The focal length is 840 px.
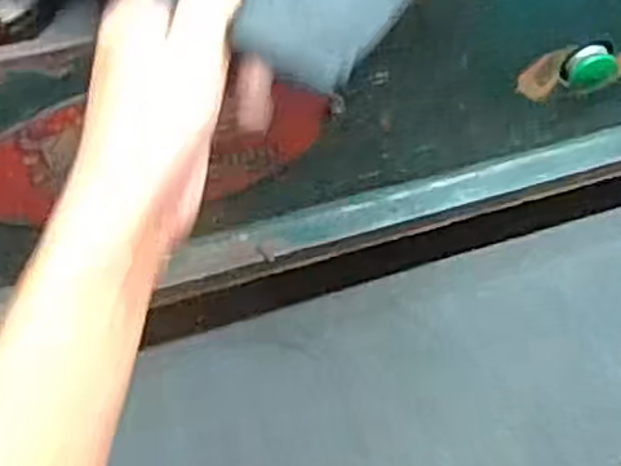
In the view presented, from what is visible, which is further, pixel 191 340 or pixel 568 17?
pixel 191 340

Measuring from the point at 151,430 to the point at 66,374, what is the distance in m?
0.328

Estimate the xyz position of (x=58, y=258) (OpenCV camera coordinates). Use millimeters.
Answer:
(-96, 9, 342)

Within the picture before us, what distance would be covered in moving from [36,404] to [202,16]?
164 mm

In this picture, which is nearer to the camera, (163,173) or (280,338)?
(163,173)

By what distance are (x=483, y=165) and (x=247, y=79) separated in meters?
0.324

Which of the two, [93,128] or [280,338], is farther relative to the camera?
[280,338]

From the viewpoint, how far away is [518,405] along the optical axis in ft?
2.198

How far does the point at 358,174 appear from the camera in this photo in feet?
2.043

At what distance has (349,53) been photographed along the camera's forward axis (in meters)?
0.354

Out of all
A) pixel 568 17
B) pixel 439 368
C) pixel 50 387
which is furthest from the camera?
pixel 439 368

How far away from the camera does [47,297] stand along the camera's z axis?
339 mm

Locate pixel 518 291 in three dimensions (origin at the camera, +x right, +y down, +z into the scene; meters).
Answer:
(0.179, 0.049, 0.713)

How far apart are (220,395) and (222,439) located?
0.033 m

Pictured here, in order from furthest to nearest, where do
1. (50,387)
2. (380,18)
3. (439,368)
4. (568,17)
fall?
(439,368) > (568,17) > (380,18) > (50,387)

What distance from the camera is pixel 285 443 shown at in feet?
2.130

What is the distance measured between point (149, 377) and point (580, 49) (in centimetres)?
40.4

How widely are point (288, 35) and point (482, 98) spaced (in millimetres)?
269

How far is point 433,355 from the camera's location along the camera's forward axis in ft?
2.255

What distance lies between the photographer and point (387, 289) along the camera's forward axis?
27.87 inches

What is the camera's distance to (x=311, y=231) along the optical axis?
644mm

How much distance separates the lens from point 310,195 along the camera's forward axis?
61.8cm

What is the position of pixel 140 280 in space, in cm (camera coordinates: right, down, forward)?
(-6.9, 1.8, 36.0)
